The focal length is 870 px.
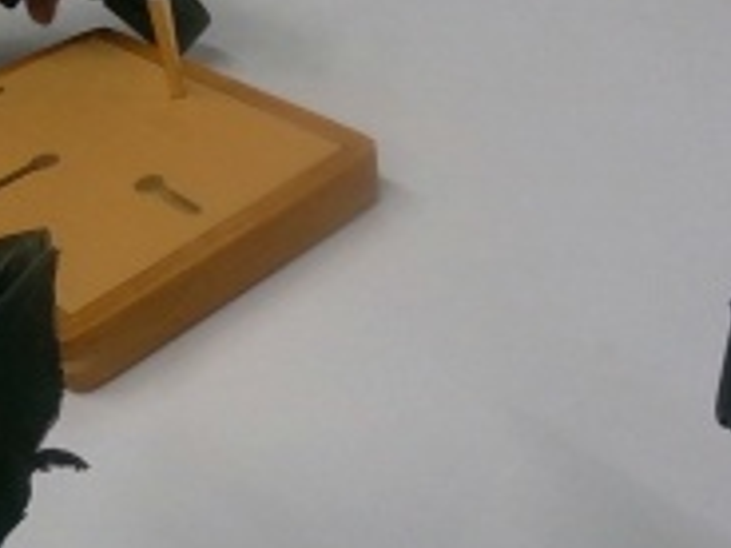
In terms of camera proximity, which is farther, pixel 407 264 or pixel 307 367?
pixel 407 264

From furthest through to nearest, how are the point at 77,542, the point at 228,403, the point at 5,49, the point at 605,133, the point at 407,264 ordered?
the point at 5,49 → the point at 605,133 → the point at 407,264 → the point at 228,403 → the point at 77,542

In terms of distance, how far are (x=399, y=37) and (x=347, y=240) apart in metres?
0.15

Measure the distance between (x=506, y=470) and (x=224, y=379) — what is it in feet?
0.25

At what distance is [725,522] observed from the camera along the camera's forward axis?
0.622ft

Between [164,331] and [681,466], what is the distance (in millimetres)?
134

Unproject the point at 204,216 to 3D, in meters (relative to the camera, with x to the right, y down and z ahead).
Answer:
(-0.048, -0.017, 0.252)

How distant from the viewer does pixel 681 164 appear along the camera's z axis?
0.29m

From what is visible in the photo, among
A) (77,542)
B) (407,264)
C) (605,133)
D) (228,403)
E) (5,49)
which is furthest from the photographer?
(5,49)

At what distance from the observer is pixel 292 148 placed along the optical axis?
0.28m

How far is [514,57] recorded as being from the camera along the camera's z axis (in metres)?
0.36

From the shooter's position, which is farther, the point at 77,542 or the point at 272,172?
the point at 272,172

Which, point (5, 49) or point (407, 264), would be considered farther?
point (5, 49)

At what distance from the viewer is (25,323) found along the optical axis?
8.3 centimetres

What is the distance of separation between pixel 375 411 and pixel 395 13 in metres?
0.25

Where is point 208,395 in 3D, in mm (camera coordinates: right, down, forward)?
(-42, 32, 227)

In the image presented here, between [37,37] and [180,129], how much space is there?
0.578 ft

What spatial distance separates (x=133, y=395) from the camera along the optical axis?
228 mm

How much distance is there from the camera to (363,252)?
0.882 feet

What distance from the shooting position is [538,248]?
0.26 m

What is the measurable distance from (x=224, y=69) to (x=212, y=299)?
0.16m

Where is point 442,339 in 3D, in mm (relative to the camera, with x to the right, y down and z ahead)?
(20, 18, 237)

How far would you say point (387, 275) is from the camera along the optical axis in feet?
0.85
